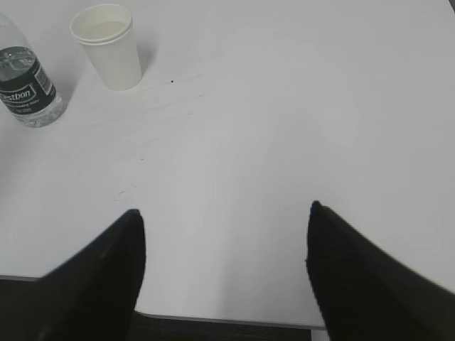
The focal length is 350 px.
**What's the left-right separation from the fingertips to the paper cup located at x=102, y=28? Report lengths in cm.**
14.5 centimetres left

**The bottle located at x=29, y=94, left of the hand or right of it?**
left

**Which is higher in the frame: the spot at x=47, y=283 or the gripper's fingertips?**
the gripper's fingertips

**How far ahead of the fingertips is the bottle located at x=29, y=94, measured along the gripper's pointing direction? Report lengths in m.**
0.290 metres

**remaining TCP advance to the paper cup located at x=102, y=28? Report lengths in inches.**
14.3 inches

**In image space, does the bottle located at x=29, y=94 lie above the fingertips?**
yes

